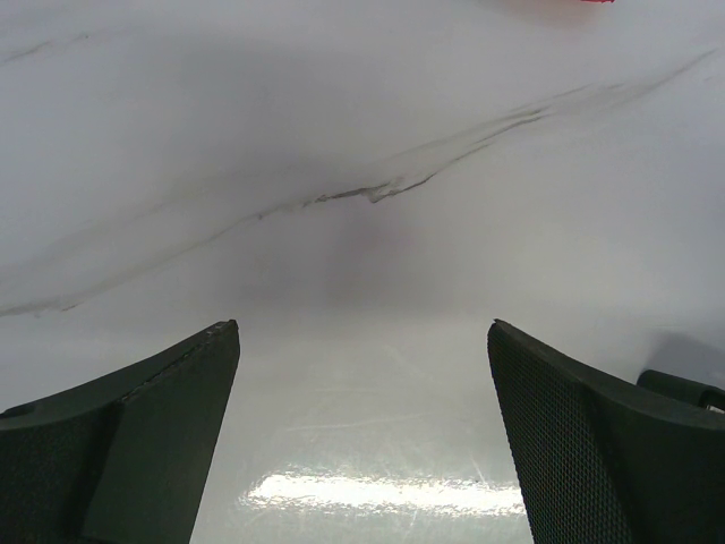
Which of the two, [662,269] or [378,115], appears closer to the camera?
[378,115]

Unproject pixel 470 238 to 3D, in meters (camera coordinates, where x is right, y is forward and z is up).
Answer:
(0.050, 0.204, 0.016)

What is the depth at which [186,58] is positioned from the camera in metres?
0.181

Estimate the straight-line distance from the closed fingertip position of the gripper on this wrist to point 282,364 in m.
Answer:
0.055

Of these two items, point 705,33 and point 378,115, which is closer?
point 378,115

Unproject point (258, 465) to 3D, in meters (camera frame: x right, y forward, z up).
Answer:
(-0.045, 0.191, -0.083)

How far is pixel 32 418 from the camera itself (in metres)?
0.068

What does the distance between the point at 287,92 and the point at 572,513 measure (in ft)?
0.581

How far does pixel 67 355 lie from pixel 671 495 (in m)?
0.199

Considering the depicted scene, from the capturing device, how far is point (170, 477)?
100 mm

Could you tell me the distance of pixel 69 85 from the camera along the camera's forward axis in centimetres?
17.4

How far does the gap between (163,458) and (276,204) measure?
11.6 centimetres

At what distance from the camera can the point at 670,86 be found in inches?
8.66

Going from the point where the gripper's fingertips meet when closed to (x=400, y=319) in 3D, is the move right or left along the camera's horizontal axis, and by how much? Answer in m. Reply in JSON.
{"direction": "right", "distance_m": 0.023}

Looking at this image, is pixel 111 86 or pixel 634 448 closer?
pixel 634 448

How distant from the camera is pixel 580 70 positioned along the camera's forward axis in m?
0.211

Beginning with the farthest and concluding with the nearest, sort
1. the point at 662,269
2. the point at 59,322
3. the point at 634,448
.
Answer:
1. the point at 662,269
2. the point at 59,322
3. the point at 634,448

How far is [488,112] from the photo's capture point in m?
0.204

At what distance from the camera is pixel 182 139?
182mm

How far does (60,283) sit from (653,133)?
0.917 feet

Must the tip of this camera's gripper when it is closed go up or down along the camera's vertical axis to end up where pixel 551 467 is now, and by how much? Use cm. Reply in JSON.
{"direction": "down", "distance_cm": 2.6}

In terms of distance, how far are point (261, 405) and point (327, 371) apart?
32 mm

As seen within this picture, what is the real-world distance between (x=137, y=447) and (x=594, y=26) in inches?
9.93

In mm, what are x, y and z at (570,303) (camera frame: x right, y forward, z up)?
(101, 214, -14)

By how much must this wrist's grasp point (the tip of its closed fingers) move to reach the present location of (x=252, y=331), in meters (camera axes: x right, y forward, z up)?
(-0.041, 0.039, -0.007)

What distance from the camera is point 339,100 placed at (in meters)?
0.192

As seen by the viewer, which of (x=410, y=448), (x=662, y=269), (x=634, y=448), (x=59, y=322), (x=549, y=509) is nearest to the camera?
(x=634, y=448)
